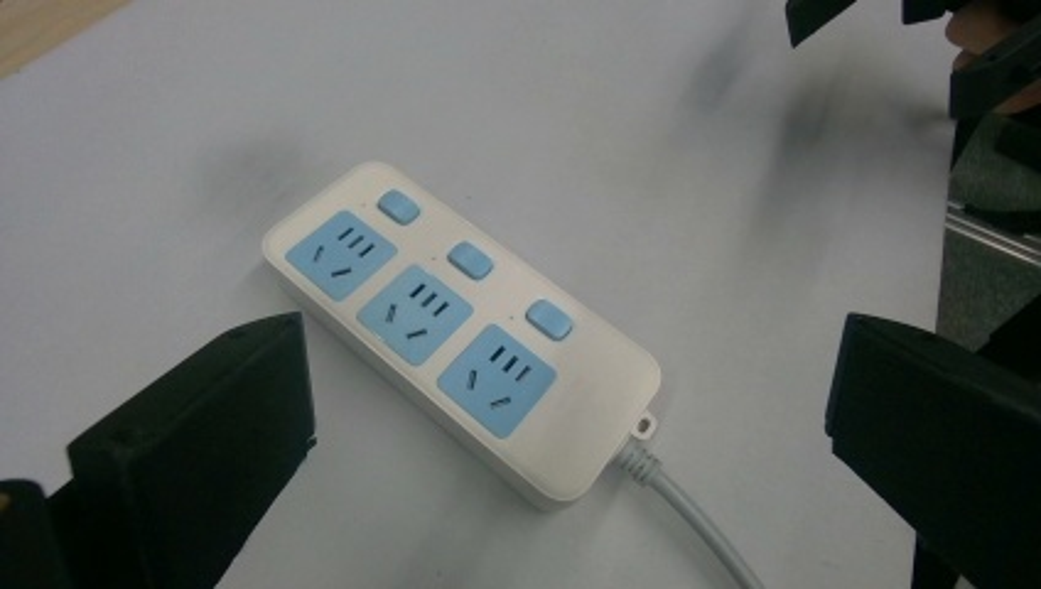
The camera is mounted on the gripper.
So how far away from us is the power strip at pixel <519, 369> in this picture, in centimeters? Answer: 20.3
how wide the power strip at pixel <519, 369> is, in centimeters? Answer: 7.2
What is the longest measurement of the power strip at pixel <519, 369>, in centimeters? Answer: 16.6
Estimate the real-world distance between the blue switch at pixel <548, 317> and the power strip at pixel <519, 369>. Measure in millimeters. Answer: 25
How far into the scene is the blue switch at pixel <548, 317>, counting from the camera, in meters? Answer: 0.213
